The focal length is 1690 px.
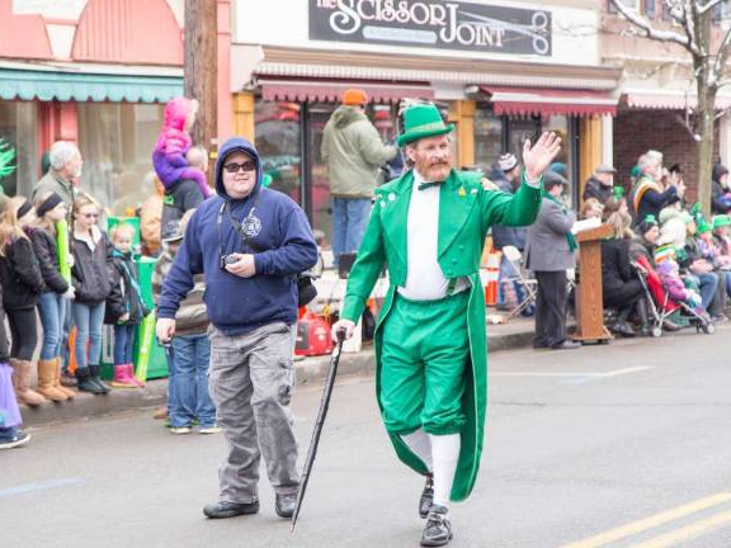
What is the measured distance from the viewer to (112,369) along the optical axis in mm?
13074

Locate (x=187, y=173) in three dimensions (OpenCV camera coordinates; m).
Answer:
(-1.37, -0.78, 13.00)

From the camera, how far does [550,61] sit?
25642 mm

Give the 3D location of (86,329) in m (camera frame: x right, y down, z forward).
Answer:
(-2.08, 0.41, 12.60)

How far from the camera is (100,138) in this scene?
19.5 meters

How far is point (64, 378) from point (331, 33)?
9.81 meters

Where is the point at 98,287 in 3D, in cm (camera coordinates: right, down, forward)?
(-197, 10, 1248)

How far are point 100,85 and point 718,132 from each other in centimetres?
1631

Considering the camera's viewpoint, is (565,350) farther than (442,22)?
No

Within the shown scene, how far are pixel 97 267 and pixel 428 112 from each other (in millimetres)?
5476

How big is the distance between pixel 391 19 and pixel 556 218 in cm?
726

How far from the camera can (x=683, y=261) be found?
18.9m

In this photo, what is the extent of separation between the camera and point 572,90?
1010 inches

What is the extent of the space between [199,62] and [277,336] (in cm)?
651

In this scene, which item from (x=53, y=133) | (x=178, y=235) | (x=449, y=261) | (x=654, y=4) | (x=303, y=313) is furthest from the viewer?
(x=654, y=4)

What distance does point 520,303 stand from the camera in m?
18.8

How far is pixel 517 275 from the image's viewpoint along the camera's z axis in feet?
61.1

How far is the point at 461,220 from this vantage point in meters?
7.54

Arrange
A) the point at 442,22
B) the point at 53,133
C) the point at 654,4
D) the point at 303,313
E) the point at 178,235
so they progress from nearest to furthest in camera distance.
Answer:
the point at 178,235 < the point at 303,313 < the point at 53,133 < the point at 442,22 < the point at 654,4

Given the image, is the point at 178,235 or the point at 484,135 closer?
the point at 178,235

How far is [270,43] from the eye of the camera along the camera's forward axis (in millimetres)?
20868

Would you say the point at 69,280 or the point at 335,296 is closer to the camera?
the point at 69,280

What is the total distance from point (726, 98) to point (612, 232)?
14893mm
